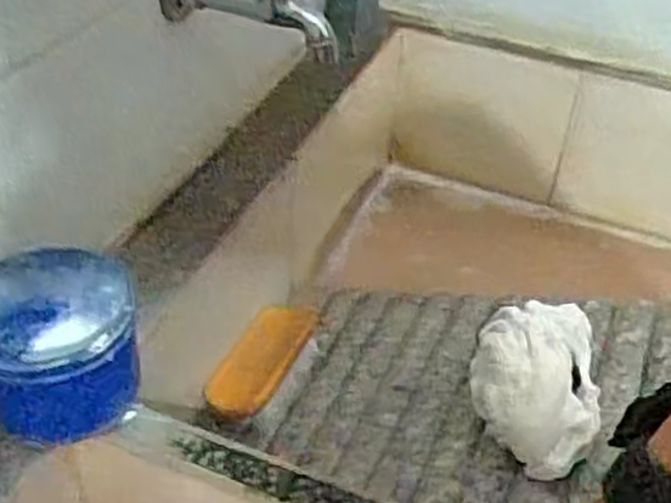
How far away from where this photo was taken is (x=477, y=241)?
0.999m

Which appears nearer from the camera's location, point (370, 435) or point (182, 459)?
point (182, 459)

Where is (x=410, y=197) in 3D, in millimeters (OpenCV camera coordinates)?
(85, -62, 1015)

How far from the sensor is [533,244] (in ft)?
3.314

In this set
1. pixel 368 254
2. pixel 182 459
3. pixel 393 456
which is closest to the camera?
pixel 182 459

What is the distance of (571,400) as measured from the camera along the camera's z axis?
2.012 feet

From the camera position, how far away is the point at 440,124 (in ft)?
3.247

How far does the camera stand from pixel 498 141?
1004 mm

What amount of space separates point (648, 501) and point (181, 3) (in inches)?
18.18

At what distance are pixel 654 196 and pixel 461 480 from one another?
19.84 inches

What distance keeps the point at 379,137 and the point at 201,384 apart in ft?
1.340

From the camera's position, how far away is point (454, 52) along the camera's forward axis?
3.116ft

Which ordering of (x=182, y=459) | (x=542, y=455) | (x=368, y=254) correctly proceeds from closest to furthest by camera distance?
1. (x=182, y=459)
2. (x=542, y=455)
3. (x=368, y=254)

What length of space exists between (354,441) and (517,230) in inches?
16.63

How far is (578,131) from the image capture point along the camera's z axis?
0.978 metres

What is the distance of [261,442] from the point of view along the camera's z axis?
2.302 feet

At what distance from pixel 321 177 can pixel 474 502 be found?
580 millimetres

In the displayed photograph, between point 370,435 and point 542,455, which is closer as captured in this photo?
point 542,455

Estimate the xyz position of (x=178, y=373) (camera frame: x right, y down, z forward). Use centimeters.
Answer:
(-12.6, 9.8, 71.7)

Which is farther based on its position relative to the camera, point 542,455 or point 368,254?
point 368,254

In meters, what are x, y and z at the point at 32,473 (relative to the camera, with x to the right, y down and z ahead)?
(-0.180, 0.132, 0.536)

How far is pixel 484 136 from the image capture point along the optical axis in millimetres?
1004

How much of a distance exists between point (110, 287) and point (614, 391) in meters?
0.372
